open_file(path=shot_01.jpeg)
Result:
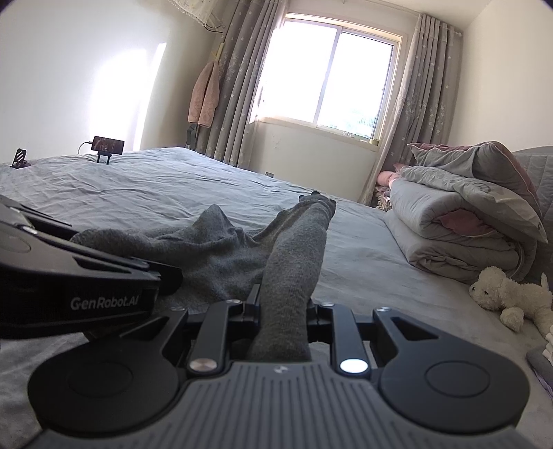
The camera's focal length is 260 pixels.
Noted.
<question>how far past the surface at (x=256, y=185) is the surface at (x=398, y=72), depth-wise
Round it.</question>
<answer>0.8 metres</answer>
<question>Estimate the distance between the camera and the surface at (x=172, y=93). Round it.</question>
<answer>2.2 metres</answer>
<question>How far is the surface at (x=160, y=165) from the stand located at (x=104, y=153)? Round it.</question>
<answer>0.3 metres</answer>
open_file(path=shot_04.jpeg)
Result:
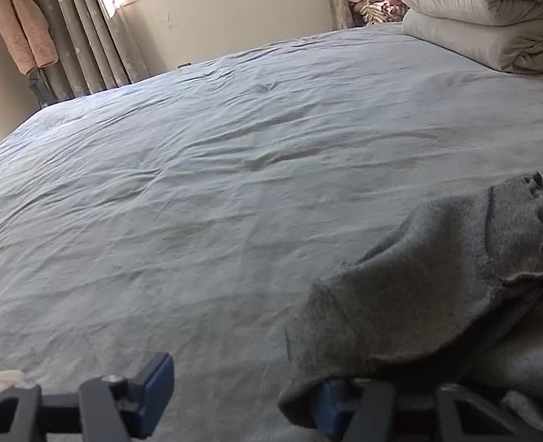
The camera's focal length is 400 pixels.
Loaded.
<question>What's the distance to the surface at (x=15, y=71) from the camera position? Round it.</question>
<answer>2.1 metres</answer>
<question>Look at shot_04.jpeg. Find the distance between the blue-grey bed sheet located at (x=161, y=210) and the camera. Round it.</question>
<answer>0.4 metres</answer>
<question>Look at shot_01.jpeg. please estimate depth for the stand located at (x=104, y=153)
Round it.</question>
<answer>1.0 metres</answer>
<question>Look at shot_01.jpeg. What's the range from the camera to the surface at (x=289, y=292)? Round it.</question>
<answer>0.1 metres</answer>
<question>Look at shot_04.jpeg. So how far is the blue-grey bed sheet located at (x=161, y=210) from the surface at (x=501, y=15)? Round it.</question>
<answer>0.7 metres</answer>
